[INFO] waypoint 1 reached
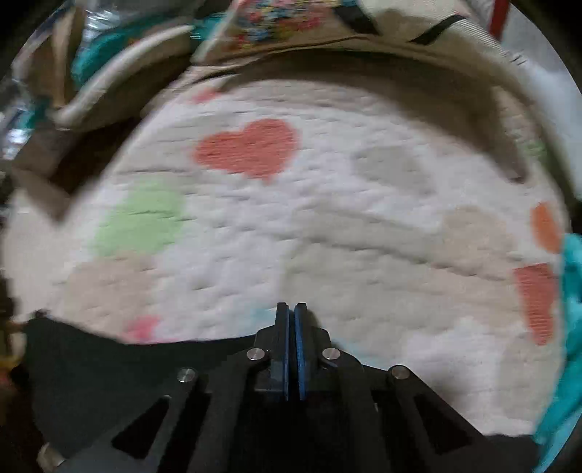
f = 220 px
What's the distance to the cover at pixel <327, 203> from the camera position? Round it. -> 15 cm.
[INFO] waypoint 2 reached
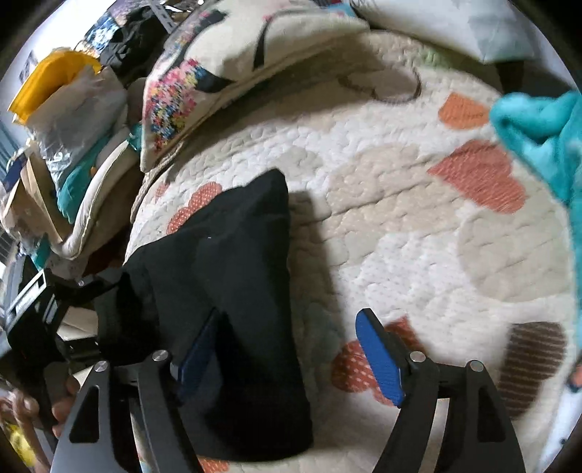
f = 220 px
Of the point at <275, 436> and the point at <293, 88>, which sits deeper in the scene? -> The point at <293, 88>.
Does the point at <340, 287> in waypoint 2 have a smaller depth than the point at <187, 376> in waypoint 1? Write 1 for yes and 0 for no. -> 0
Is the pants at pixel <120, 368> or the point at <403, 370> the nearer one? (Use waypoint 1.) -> The point at <403, 370>.
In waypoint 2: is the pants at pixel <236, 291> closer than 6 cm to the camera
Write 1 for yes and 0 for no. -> 0
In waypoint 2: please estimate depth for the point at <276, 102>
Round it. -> 27 cm.
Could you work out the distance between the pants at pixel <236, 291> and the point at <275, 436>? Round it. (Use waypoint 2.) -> 9 cm.
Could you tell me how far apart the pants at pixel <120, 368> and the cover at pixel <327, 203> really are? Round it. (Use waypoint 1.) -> 18 cm.
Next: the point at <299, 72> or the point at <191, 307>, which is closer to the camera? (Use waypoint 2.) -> The point at <191, 307>.
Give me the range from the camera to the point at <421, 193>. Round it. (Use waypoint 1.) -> 15 cm.
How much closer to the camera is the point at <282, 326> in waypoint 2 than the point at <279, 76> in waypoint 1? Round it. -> 9 cm.
